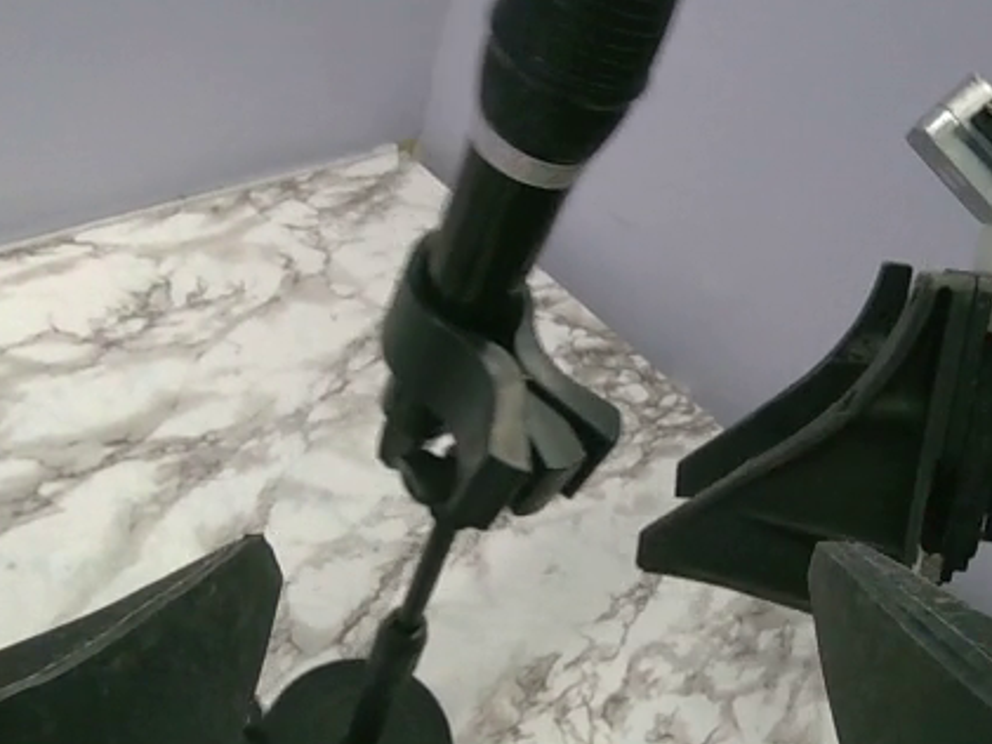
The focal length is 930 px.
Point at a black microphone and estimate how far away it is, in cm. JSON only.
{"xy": [585, 5], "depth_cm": 21.6}
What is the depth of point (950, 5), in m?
0.623
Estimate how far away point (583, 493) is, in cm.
72.3
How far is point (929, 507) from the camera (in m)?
0.261
